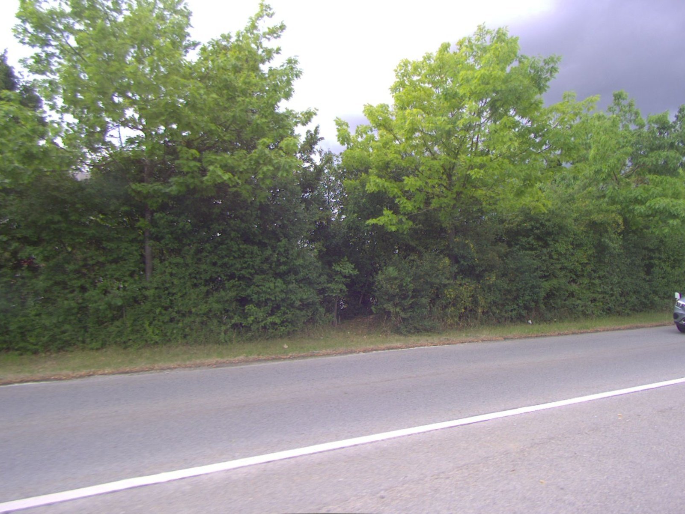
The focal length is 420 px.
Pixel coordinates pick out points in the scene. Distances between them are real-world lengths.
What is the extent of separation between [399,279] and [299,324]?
3.05 metres

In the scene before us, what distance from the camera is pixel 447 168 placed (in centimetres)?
1320

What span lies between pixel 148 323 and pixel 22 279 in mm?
2562

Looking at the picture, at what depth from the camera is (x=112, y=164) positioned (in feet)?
27.5

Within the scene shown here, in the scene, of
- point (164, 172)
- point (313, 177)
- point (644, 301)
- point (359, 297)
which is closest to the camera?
point (164, 172)

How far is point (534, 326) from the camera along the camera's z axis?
11127 millimetres

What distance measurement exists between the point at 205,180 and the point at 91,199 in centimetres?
300

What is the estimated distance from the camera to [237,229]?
10.2 m

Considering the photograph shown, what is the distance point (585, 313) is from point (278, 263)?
10981 millimetres

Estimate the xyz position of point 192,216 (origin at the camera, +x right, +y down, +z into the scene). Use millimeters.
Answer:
(-3332, -862, 9285)

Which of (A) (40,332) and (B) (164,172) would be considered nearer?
(A) (40,332)

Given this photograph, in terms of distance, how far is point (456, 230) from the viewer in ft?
41.3

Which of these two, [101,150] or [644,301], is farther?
[644,301]

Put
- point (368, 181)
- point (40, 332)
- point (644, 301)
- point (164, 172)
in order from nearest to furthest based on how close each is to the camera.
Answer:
point (40, 332) < point (164, 172) < point (368, 181) < point (644, 301)

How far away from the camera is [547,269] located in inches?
564

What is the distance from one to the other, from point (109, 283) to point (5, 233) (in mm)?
2365

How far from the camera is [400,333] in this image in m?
9.52

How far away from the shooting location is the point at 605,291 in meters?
15.9

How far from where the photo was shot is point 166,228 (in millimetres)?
8745

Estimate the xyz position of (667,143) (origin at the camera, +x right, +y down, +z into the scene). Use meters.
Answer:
(12.43, -4.16, 16.54)

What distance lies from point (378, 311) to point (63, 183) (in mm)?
8070

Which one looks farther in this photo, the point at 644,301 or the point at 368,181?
the point at 644,301

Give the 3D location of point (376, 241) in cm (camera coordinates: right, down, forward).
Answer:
(129, -57, 1630)
